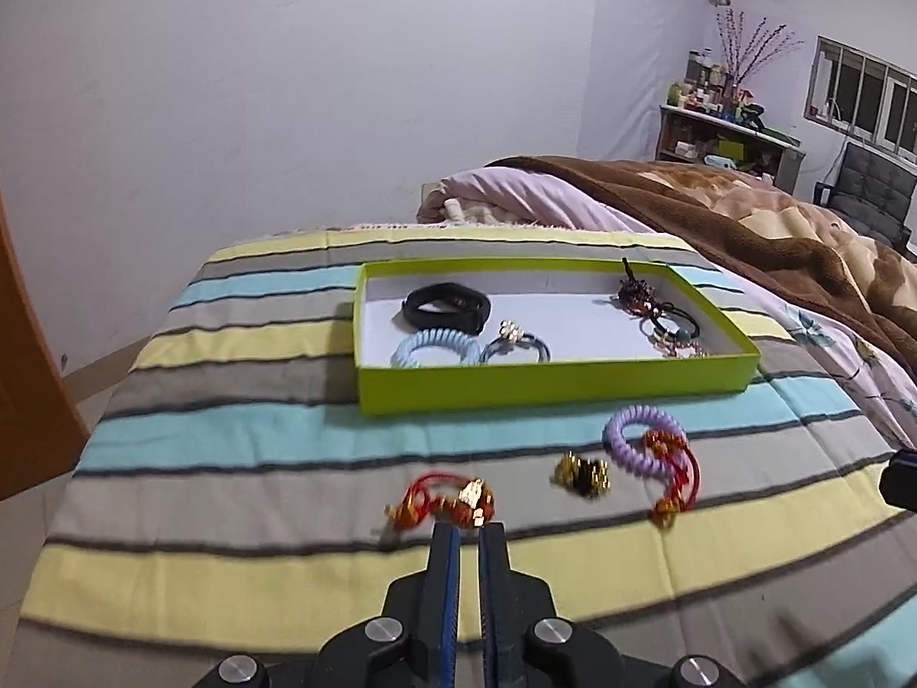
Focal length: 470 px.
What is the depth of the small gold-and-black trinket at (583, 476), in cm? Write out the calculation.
True span ≈ 3.0 cm
Edges: (555, 470), (610, 482)
Apparent span = √((610 − 555)² + (482 − 470)²) = 56 px
Distance = focal length × true span / apparent span = 470 × 3.0 / 56 = 25.2 cm
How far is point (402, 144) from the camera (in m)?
1.313
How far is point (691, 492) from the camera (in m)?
0.240
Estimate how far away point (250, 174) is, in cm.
107.1
